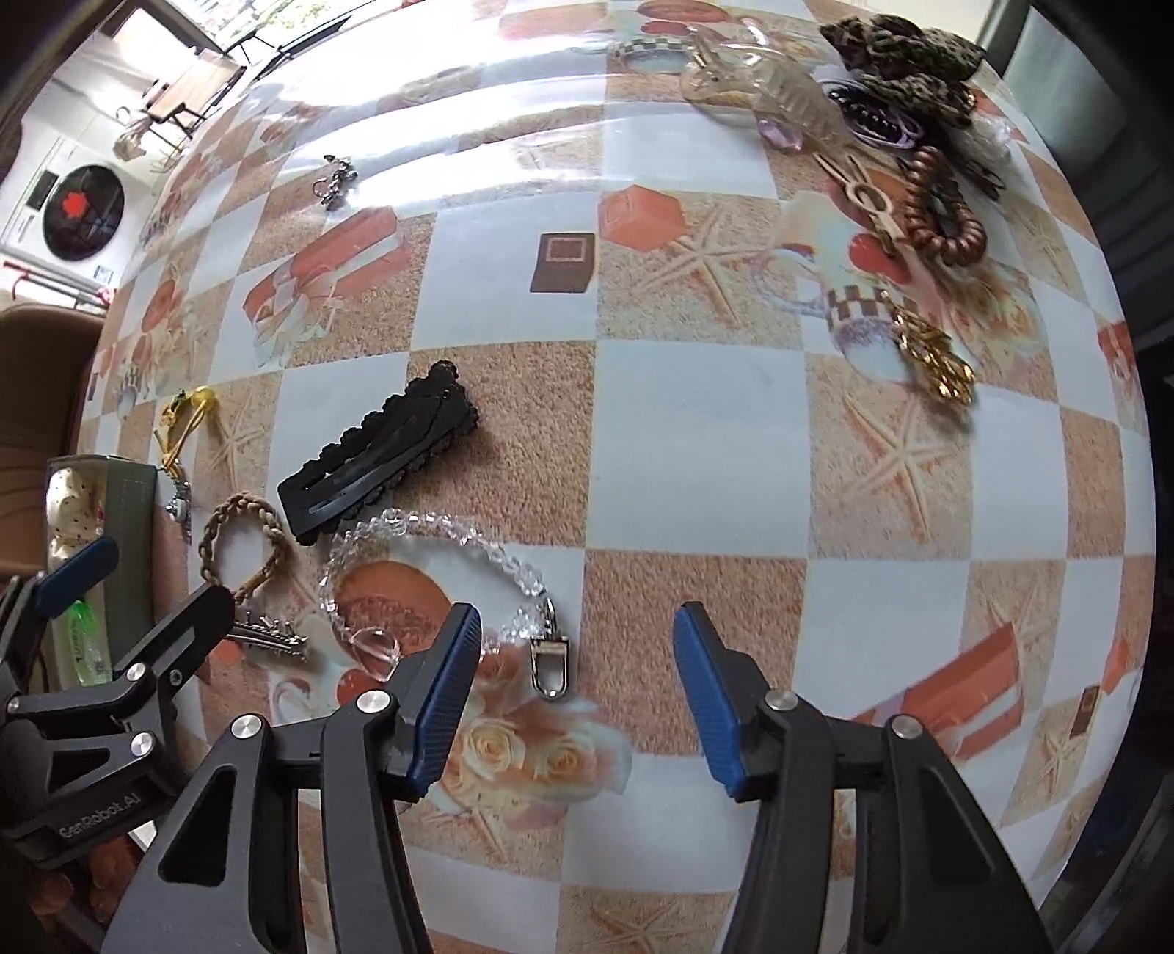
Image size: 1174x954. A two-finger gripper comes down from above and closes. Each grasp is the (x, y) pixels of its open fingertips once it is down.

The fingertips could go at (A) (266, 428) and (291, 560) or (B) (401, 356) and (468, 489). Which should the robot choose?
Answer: B

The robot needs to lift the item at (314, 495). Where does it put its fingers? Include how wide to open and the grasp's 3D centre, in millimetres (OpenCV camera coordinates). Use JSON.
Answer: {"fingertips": [[393, 376], [426, 498]], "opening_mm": 46, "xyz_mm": [-56, -22, 143]}

